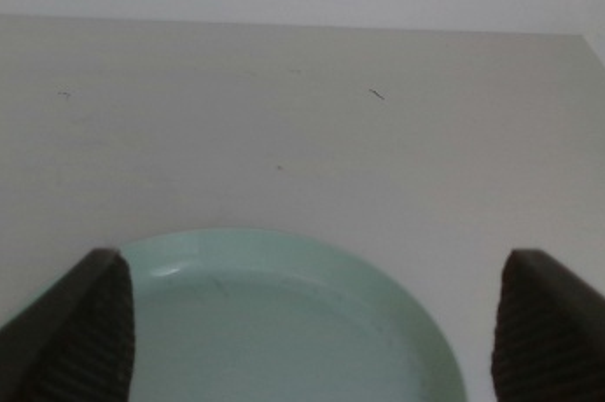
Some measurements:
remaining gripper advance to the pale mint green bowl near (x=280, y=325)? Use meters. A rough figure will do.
0.18
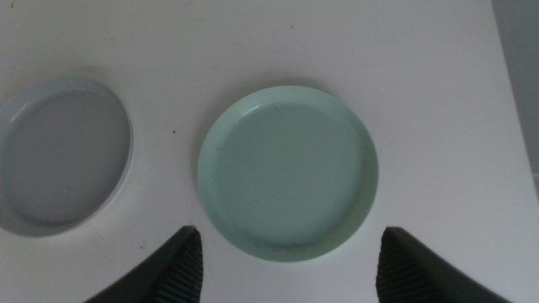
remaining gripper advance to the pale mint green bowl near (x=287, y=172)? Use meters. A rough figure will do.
0.26
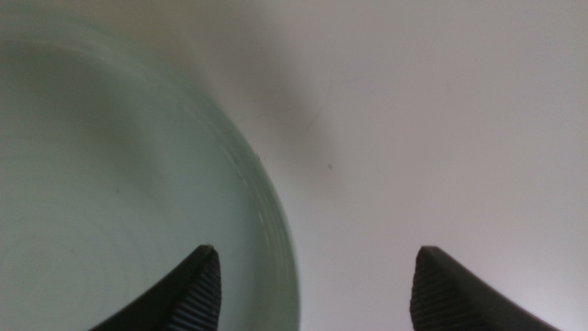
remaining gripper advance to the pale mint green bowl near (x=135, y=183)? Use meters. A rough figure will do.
0.03
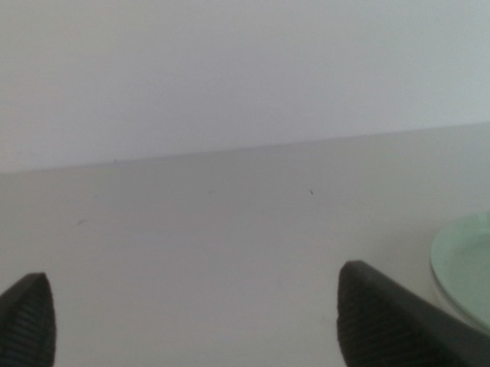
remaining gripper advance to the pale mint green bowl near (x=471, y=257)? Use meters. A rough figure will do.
0.25
